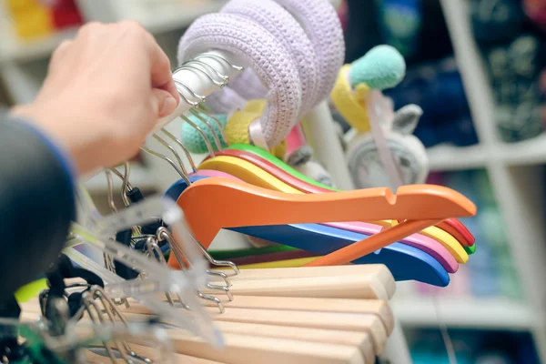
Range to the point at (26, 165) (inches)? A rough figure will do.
It's 16 in away.
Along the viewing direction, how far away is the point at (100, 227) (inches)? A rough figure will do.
Around 19 in.
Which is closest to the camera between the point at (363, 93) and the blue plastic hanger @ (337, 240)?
That would be the blue plastic hanger @ (337, 240).
